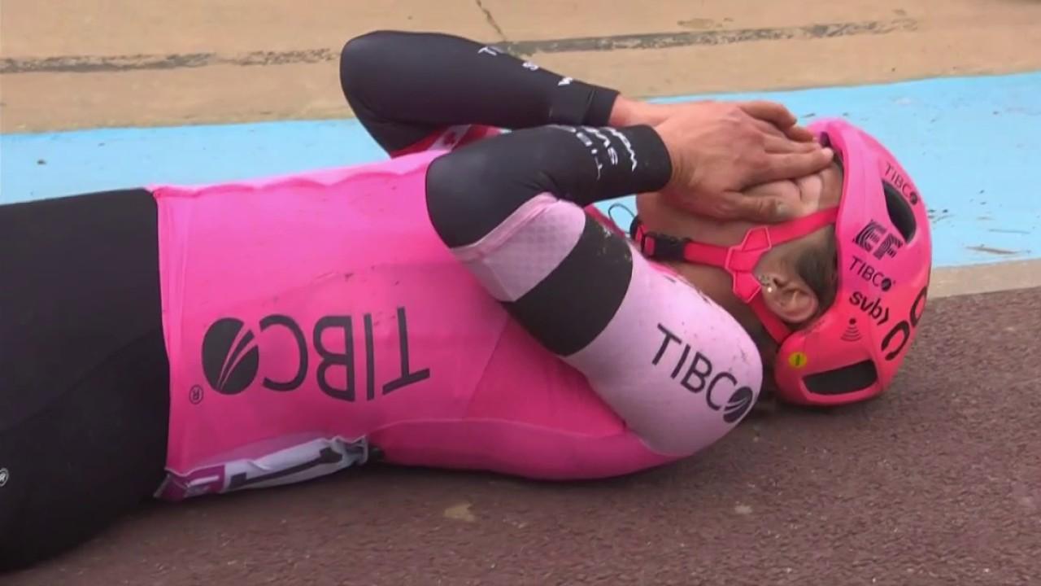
depth to the pink chin strap located at x=736, y=256 - 1.75m
viewer distance to the pink cycling helmet located at x=862, y=275 - 1.74m
the surface at x=276, y=354 camera range - 1.65m
depth reading for the black arm sleeve located at x=456, y=88 - 1.83m
